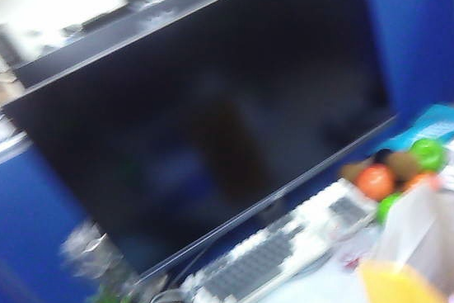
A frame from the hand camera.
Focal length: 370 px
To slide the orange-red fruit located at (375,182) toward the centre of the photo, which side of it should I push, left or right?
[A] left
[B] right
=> B
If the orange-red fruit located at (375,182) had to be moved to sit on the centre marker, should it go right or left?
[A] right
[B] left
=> B
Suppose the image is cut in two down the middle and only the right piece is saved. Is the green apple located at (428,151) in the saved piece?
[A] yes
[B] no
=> A
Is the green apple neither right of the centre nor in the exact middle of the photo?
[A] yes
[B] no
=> B
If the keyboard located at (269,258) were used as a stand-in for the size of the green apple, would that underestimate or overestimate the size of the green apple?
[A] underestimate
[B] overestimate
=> B
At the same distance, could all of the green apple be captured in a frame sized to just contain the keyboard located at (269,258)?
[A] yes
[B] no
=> A
